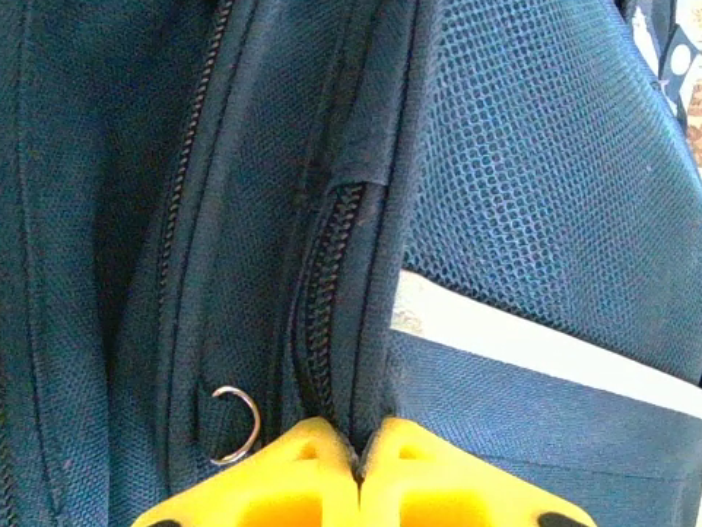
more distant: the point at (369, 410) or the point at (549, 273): the point at (549, 273)
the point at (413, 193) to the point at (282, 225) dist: 2.4 centimeters
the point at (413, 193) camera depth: 9.1 centimeters
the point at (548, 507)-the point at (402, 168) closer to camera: the point at (548, 507)
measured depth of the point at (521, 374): 12.1 centimeters
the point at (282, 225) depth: 9.9 centimeters
